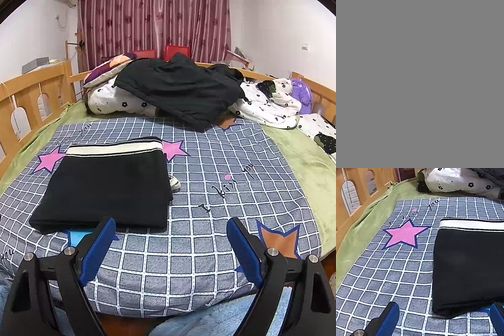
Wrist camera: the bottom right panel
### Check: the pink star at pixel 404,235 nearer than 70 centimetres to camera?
Yes.

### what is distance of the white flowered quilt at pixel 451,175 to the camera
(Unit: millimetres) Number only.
664

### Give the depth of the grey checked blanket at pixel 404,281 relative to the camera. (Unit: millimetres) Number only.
362

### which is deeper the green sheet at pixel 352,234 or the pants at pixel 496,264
green sheet

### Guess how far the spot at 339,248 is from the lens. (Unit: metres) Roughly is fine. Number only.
0.53

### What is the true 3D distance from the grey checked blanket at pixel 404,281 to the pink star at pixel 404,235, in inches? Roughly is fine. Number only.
8

